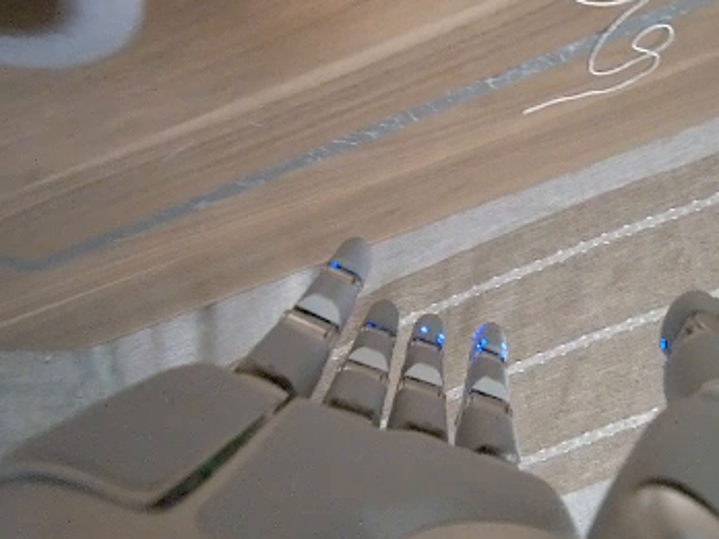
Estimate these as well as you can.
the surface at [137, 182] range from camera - 0.380 meters
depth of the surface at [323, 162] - 0.413 meters
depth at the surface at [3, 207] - 0.373 meters
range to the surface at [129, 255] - 0.489 meters
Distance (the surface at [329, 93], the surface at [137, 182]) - 0.155 meters
